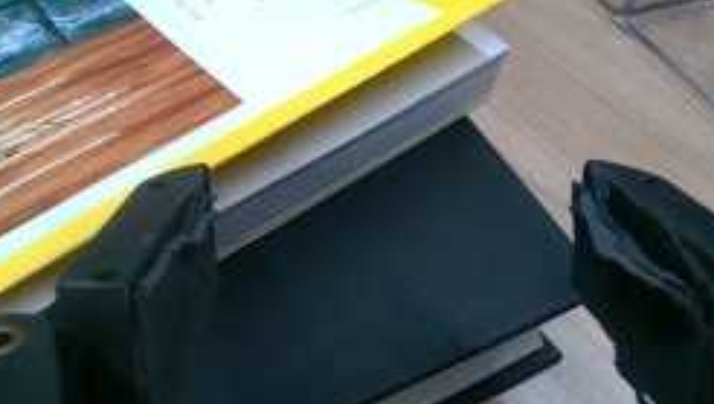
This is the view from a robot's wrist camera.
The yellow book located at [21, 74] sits 13.0 cm from the camera.
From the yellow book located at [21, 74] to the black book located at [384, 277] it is 8.8 cm.
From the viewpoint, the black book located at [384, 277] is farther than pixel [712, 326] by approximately 6.3 cm.
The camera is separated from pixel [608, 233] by 8.9 cm.
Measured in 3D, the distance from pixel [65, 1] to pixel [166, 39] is 3.3 cm.
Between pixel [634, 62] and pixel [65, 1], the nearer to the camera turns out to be pixel [65, 1].
